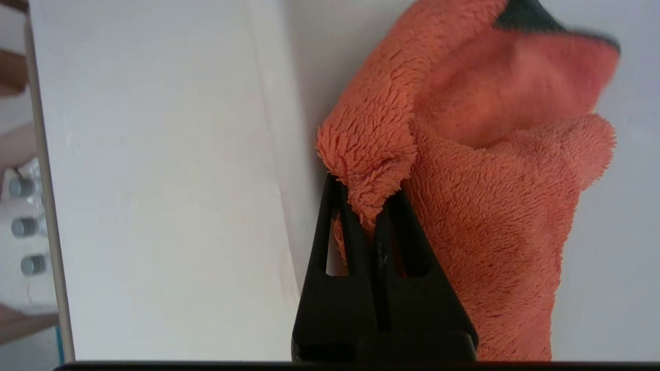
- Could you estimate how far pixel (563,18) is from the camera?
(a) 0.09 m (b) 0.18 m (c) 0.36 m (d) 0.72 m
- b
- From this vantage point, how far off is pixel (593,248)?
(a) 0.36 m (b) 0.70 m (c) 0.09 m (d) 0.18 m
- d
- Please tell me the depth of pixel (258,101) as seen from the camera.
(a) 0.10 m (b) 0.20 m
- b
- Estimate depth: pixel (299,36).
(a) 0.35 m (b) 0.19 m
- b
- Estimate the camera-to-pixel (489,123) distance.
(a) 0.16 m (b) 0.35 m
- a
